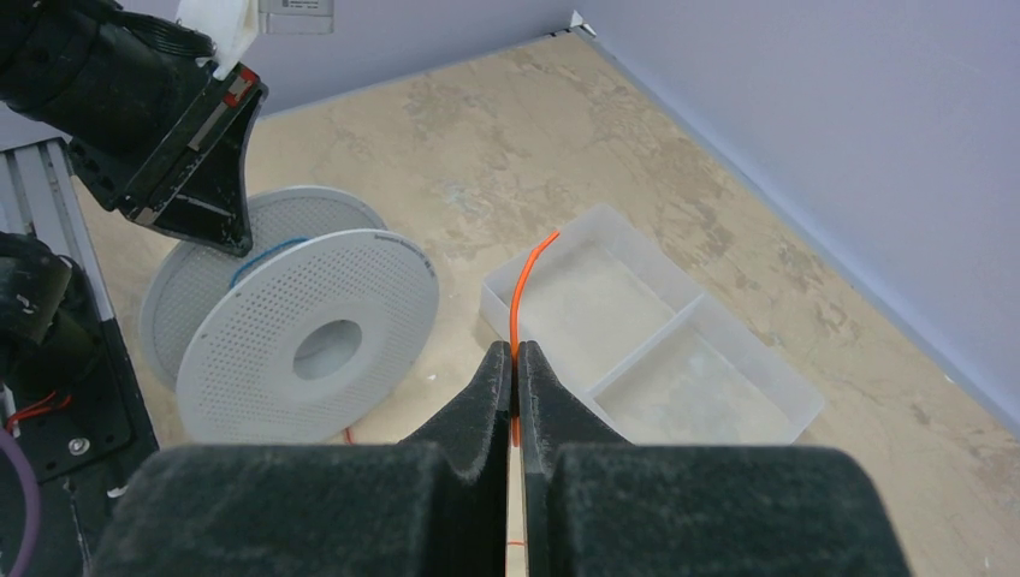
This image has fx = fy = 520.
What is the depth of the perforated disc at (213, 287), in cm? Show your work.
Real size ≈ 16.0 cm
Edge pixels: (141, 343), (341, 191)
Size in pixels = sqrt((341 - 141)^2 + (343 - 191)^2) = 251 px
Depth = focal length * real size / size in pixels = 520 * 16.0 / 251 = 33.1 cm
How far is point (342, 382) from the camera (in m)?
0.403
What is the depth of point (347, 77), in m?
0.721
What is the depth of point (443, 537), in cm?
4.0
